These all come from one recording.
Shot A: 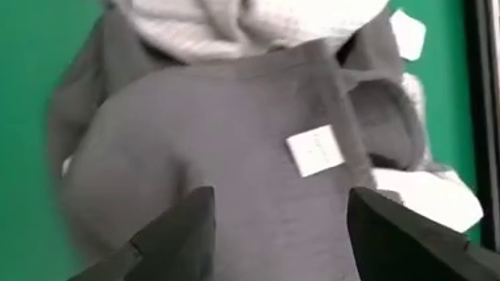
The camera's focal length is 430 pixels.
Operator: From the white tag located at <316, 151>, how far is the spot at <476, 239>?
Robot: 0.252 m
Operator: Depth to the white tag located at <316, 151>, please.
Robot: 0.262 m
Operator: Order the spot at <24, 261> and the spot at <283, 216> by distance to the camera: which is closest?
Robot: The spot at <283, 216>
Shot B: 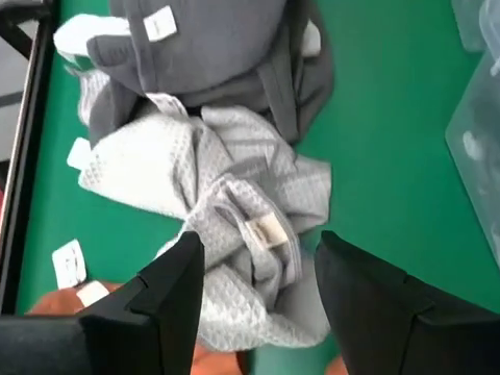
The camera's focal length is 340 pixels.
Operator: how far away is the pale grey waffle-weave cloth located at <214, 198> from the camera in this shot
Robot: 0.258 m
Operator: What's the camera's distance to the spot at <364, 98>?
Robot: 0.348 m
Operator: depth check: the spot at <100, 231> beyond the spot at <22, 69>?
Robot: No
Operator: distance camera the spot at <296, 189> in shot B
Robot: 0.315 m
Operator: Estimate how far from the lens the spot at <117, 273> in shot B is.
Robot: 0.340 m
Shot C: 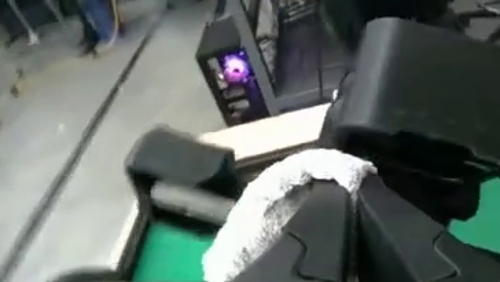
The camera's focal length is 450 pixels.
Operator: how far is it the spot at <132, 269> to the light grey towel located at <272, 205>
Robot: 0.513 m
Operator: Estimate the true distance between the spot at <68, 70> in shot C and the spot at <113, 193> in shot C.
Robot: 2.445 m
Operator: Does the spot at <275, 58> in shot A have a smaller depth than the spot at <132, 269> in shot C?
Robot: Yes
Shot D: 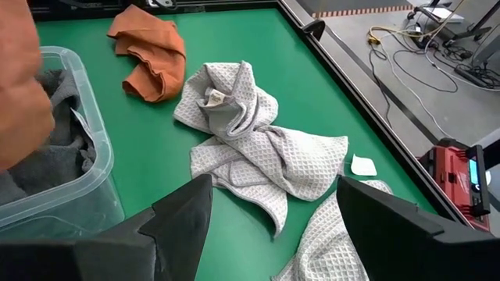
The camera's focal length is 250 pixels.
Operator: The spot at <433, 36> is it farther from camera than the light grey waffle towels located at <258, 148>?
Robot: Yes
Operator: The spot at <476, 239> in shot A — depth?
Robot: 0.417 m
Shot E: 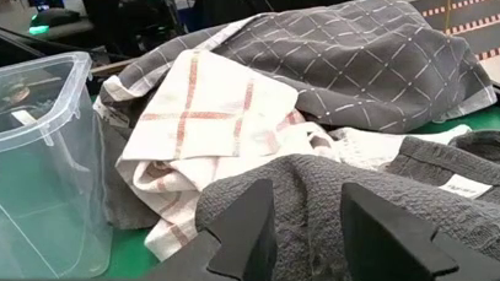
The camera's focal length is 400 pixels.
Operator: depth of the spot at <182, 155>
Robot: 0.342 m
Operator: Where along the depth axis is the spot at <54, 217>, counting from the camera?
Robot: 0.301 m
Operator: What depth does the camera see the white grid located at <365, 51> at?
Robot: 0.401 m
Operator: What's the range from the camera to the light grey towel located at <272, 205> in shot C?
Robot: 0.109 m
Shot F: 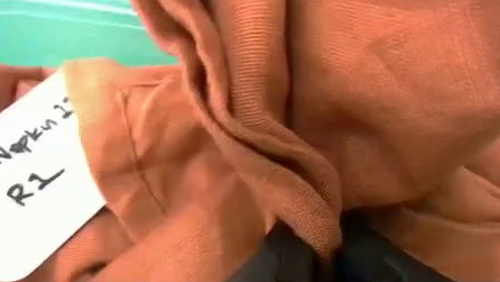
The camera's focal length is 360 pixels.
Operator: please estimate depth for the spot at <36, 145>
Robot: 0.101 m
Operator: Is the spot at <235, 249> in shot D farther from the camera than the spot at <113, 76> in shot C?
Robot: No
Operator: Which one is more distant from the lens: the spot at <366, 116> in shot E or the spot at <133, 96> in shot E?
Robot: The spot at <133, 96> in shot E
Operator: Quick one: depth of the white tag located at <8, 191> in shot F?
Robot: 0.097 m
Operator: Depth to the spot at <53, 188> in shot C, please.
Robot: 2.710 m
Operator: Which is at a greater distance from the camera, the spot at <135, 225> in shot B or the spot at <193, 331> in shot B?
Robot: The spot at <135, 225> in shot B
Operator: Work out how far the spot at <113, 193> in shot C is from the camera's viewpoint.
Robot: 2.441 m
